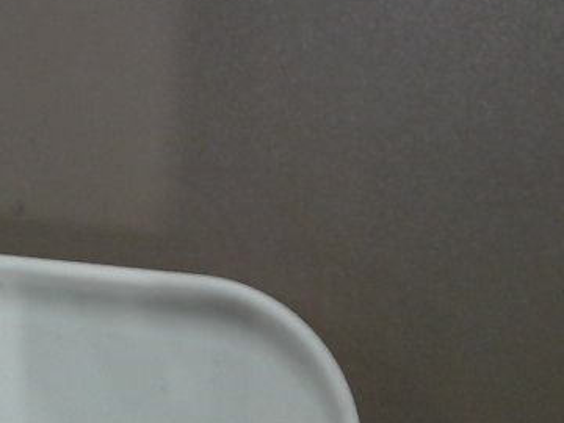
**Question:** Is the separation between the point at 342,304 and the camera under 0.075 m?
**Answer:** no

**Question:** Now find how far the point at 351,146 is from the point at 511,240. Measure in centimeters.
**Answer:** 3.9 cm

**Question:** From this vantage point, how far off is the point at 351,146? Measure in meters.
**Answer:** 0.160 m

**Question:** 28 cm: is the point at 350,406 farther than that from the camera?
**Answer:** no

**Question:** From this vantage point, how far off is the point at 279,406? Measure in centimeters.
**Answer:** 15.8 cm

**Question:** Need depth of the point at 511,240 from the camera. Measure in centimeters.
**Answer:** 15.5 cm

